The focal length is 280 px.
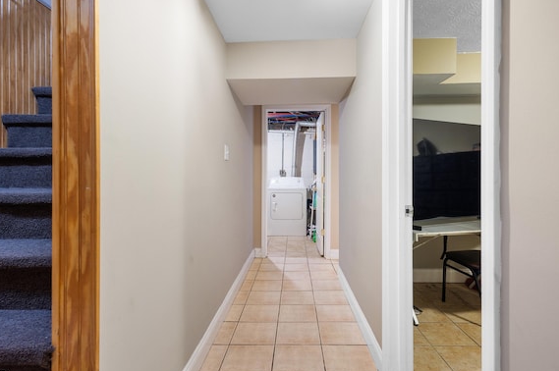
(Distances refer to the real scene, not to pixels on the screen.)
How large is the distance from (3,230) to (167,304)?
0.76 meters

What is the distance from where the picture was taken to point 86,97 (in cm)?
81

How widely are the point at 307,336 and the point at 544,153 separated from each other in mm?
1844

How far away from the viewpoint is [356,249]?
7.40ft

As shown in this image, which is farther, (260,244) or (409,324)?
(260,244)

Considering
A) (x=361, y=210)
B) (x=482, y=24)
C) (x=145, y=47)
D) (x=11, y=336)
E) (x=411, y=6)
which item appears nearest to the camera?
(x=482, y=24)

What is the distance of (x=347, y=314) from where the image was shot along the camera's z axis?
88.8 inches

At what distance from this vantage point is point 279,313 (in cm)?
229

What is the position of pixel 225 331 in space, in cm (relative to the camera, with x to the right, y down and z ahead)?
(-39, 107, 204)

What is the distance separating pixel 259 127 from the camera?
3.89 metres

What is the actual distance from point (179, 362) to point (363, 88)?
2019mm

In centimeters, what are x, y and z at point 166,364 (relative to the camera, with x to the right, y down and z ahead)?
(-50, 80, 126)

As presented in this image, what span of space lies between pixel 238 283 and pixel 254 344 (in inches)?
37.3

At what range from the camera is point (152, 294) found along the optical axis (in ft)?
3.76

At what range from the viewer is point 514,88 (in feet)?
2.03

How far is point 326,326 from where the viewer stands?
2.08m

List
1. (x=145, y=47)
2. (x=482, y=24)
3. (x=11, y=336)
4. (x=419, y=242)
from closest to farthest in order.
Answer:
1. (x=482, y=24)
2. (x=11, y=336)
3. (x=145, y=47)
4. (x=419, y=242)

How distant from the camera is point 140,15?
3.48ft

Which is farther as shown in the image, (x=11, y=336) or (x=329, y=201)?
(x=329, y=201)

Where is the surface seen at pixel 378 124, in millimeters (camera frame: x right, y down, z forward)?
(591, -364, 1612)

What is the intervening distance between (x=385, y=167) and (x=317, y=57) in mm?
1291

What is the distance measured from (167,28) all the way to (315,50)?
1374 mm

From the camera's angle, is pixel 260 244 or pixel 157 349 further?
pixel 260 244
